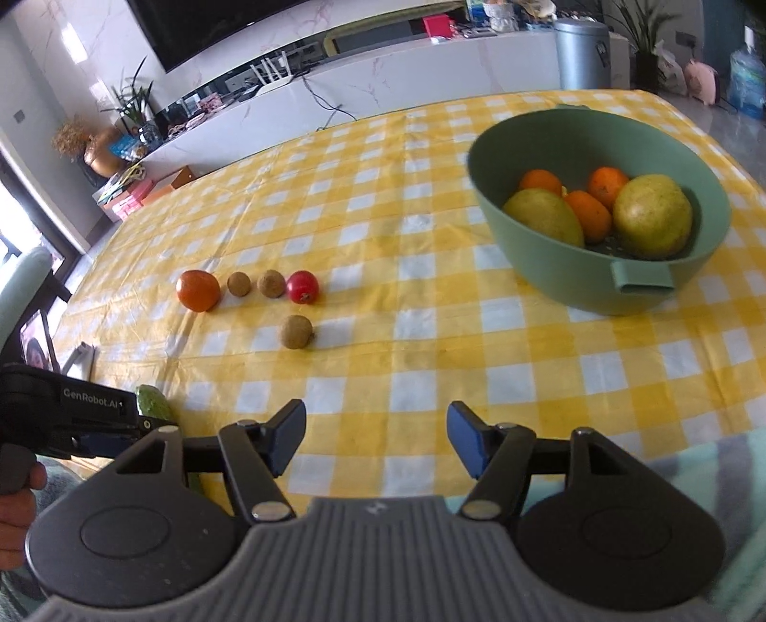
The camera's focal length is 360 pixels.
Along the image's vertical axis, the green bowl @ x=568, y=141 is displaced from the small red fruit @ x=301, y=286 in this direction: up.
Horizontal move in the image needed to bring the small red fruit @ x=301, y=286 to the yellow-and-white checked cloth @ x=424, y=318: right.
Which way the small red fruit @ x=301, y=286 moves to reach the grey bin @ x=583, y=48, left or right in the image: right.
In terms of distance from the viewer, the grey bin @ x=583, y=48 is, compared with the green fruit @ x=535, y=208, farther.
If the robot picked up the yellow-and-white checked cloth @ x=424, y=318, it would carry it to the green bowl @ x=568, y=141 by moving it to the right in the frame.
